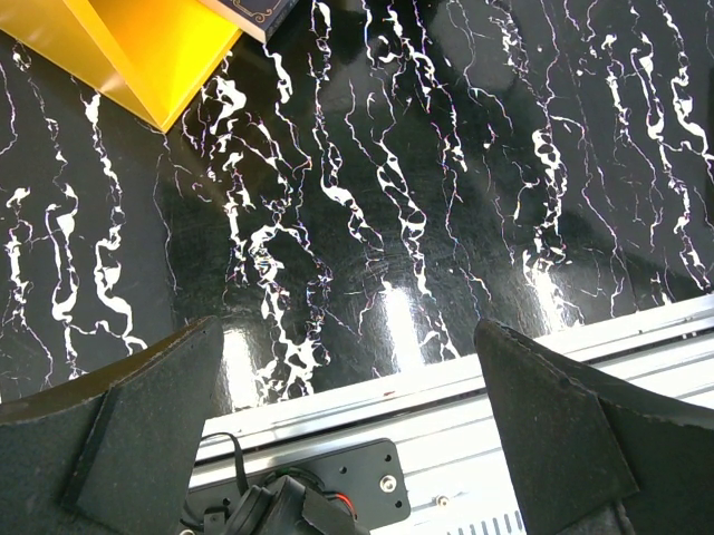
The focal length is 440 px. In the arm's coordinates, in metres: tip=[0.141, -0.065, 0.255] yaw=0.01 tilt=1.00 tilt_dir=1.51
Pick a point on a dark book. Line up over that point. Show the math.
Dark book: pixel (259, 17)
Where the gripper would land: (328, 328)
Gap right in the image: about -0.070 m
Gap up in the image: about 0.283 m
Image right, in the arm's axes = (cos(yaw), sin(yaw)) = (cos(0.01), sin(0.01)) = (1.000, 0.010)
Image up, in the arm's axes = (-sin(yaw), cos(yaw)) = (-0.010, 1.000)
Move = gap right * image right + gap up * image up = -0.070 * (1.000, 0.010) + 0.283 * (-0.010, 1.000) = (-0.073, 0.282) m
Goal = tip + move = (0.141, -0.065) + (-0.073, 0.282) = (0.068, 0.217) m
Length of the move = sqrt((-0.073)^2 + 0.282^2) = 0.291 m
Lined up already (within 0.02 m)? 0.291 >= 0.02, so no
